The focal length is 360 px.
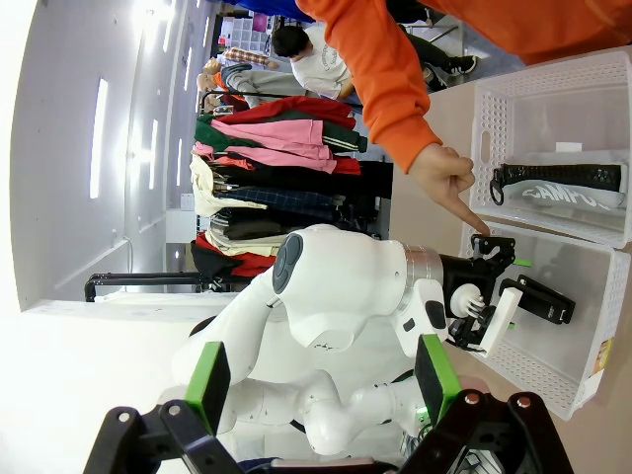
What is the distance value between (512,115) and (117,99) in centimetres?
374.9

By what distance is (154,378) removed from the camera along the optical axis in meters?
1.758

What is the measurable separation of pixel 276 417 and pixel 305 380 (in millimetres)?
134

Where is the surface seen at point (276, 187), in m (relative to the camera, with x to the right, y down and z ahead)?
(-0.216, -0.295, 1.897)

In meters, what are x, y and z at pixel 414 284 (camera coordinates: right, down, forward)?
(0.103, 0.045, 0.369)

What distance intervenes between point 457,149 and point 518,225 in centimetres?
22.5

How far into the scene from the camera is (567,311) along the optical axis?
392 mm

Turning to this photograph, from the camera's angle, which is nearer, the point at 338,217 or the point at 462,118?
the point at 462,118

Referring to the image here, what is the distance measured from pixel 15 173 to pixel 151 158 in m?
2.792

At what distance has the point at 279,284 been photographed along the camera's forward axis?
14.64 inches

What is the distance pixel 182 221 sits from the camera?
5.280 m

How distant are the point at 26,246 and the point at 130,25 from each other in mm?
2718

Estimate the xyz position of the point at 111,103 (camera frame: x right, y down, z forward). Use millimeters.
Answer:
(-2042, -1378, 2960)

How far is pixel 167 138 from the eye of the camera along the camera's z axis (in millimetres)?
4719

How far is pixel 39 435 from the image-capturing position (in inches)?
60.92

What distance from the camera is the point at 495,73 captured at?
5.267 feet

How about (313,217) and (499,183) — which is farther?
(313,217)

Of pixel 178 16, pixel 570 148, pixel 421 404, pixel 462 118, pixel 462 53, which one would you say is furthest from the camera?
pixel 178 16

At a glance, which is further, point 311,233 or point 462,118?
point 462,118

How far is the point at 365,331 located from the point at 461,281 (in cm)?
172.8

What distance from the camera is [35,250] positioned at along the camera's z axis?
1.883 m

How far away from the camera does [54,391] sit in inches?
62.38

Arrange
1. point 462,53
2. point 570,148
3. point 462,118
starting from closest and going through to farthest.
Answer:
1. point 570,148
2. point 462,118
3. point 462,53
